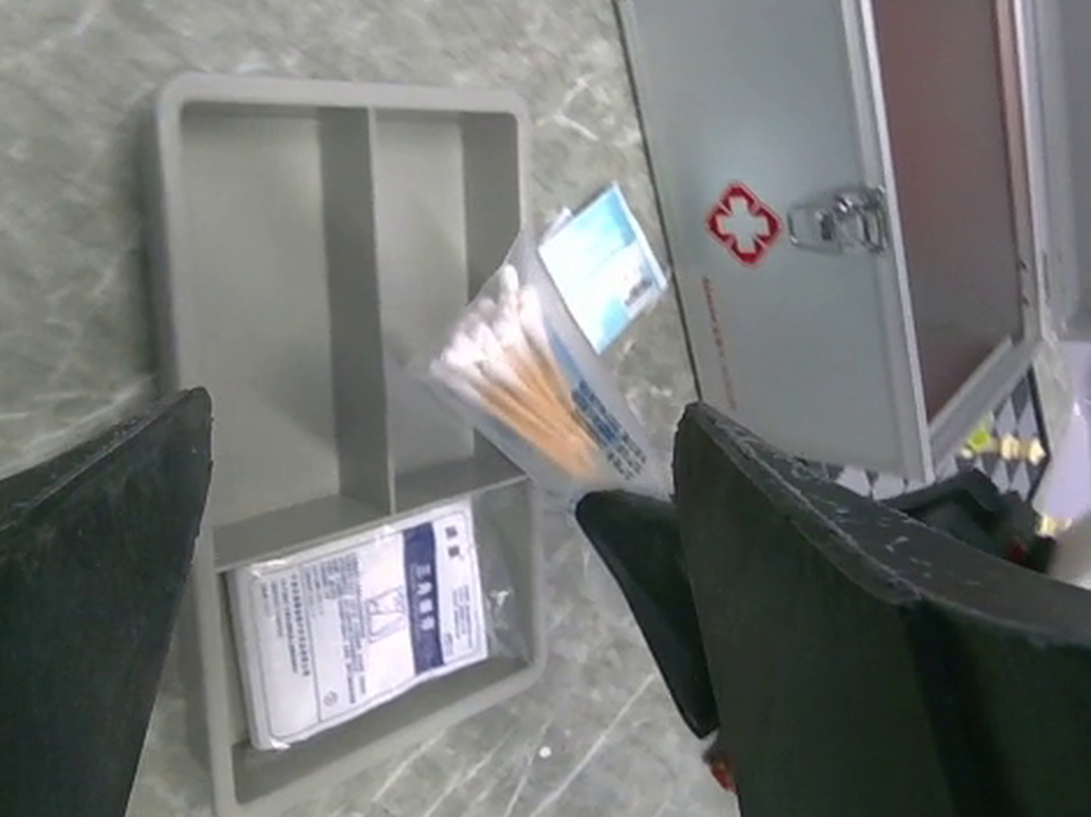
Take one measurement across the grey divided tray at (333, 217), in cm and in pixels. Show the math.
Actual span ≈ 23.2 cm
Edge pixels: (332, 85), (360, 767)
Span in the image = √((360 - 332)² + (767 - 85)²) = 683 px
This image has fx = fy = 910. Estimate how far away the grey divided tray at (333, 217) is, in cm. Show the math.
Distance = focal length · actual span / span in the image = 910 · 23.2 / 683 = 30.9 cm
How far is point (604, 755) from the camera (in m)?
0.454
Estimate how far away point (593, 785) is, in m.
0.450
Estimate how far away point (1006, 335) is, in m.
0.502
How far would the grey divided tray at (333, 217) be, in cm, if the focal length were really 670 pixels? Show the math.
Distance = focal length · actual span / span in the image = 670 · 23.2 / 683 = 22.8 cm
